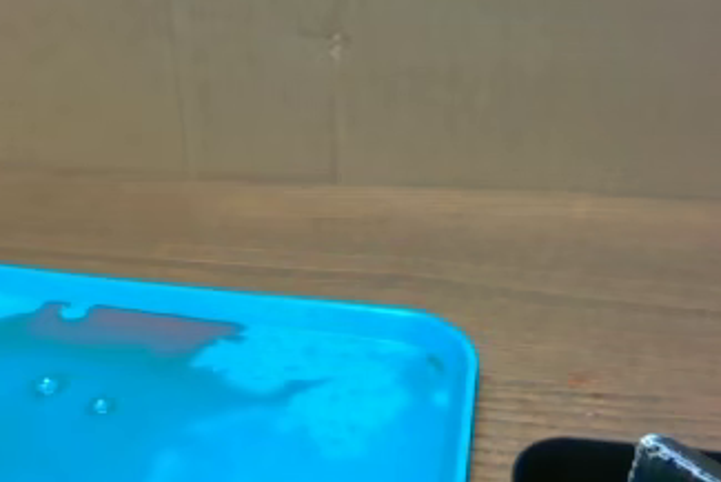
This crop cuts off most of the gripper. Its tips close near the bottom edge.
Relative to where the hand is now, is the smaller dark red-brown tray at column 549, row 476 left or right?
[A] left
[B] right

[B]

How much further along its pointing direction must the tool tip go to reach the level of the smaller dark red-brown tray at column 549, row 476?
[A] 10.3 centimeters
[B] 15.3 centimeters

[B]

